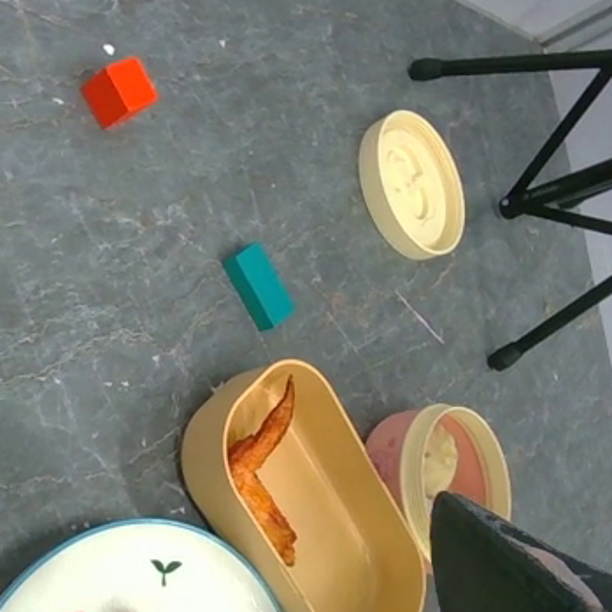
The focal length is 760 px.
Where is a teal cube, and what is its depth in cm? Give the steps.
Location: (258, 284)
Endpoints: (238, 248), (280, 325)
Apparent span = √((280 - 238)² + (325 - 248)²) = 88 px
Real span ≈ 5.3 cm
Depth = focal length × real span / apparent span = 760 × 5.3 / 88 = 45.8 cm
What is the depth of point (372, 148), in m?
0.570
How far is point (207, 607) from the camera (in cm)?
40.5
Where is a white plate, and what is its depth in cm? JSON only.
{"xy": [200, 581], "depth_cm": 40.2}
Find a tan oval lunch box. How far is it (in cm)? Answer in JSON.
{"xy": [341, 572], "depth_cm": 48.6}
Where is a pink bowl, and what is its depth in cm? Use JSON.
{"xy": [393, 458], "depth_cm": 48.8}
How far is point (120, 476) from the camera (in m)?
0.391
